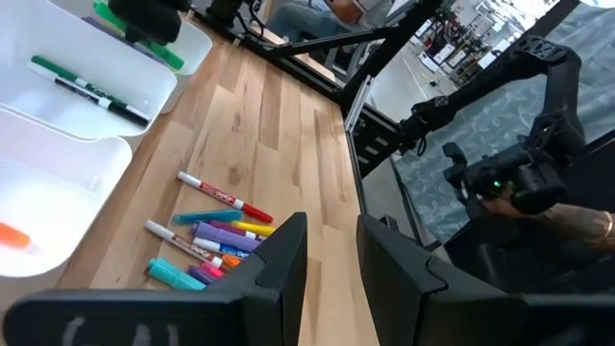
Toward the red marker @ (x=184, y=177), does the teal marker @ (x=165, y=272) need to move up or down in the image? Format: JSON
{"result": "up"}
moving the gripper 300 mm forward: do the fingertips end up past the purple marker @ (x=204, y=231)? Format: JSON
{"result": true}
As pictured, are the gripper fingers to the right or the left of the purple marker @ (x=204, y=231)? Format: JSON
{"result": "right"}
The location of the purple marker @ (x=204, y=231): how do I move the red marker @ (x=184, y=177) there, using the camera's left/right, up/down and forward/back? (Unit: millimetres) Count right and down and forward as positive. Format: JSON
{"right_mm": 36, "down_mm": 60, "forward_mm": -36}
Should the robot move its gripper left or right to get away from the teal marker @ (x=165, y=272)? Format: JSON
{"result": "right"}
